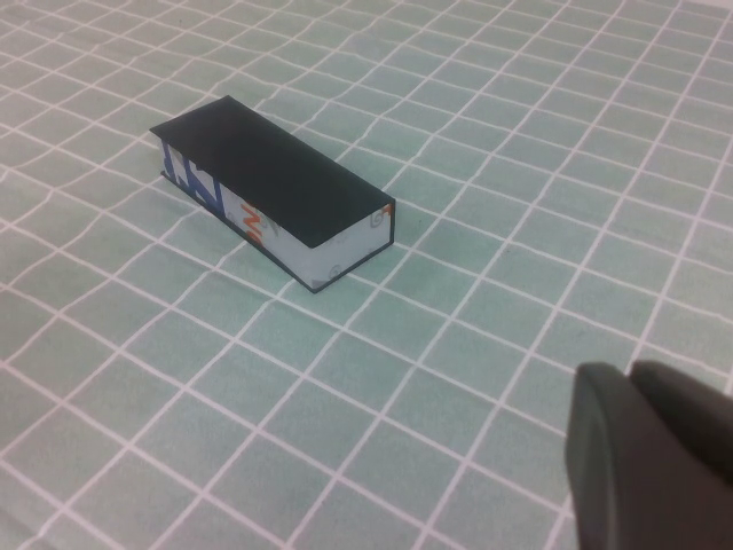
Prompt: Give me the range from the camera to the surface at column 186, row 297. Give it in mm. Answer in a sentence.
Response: Seen from the camera, the surface at column 186, row 297 lies at a depth of 417 millimetres.

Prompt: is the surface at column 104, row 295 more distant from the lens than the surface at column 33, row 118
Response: Nope

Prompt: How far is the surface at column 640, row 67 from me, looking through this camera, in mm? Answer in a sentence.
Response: The surface at column 640, row 67 is at a depth of 624 millimetres.

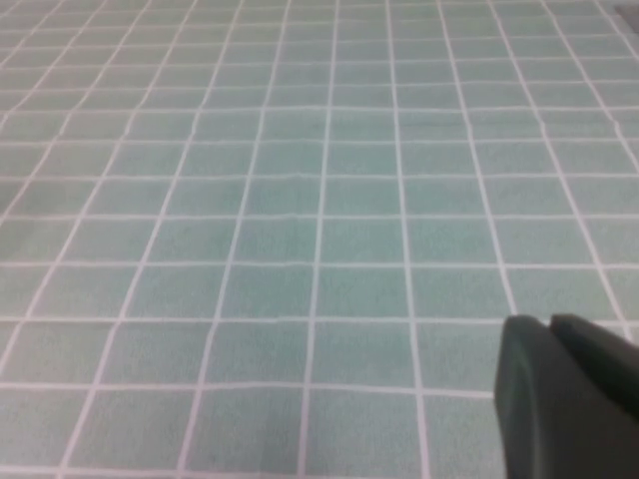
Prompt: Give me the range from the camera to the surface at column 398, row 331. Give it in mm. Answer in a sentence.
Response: Seen from the camera, the surface at column 398, row 331 lies at a depth of 295 millimetres.

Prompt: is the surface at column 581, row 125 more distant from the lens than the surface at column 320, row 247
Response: Yep

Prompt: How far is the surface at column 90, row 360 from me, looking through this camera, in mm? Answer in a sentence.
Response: The surface at column 90, row 360 is at a depth of 290 millimetres.

